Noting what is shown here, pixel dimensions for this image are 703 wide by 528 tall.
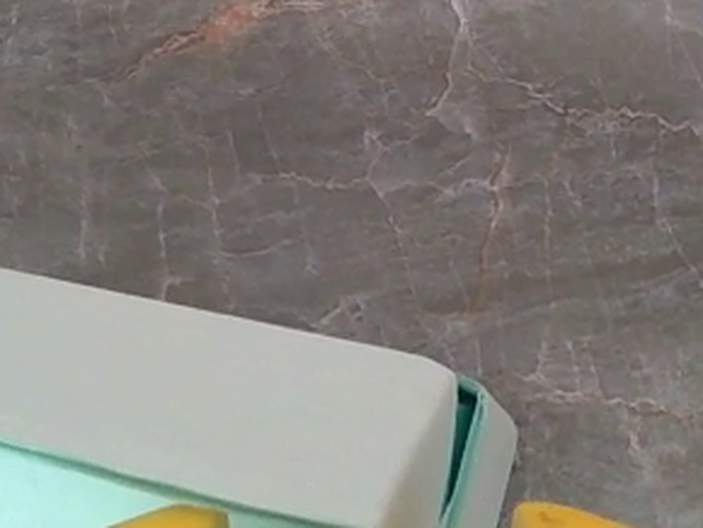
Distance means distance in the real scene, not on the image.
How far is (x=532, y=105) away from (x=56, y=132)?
0.127 meters

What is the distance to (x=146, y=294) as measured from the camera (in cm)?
24.4

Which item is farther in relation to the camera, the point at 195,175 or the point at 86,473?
the point at 195,175

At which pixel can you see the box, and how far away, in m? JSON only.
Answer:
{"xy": [20, 393], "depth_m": 0.119}

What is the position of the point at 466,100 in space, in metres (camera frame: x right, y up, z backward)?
(0.030, 0.042, -0.241)

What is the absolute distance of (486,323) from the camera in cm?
23.0

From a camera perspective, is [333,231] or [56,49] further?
[56,49]

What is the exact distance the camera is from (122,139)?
25.4cm

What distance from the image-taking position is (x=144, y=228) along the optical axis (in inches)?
9.76

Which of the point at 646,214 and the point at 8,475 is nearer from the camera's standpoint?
the point at 8,475

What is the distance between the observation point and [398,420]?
0.112 m

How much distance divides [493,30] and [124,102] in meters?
0.101

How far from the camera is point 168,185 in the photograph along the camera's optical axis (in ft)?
0.817

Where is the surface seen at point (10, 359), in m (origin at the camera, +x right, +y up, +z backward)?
(-0.044, -0.012, -0.124)

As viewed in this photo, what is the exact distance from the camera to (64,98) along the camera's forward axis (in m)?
0.258

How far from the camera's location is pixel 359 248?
0.238 metres
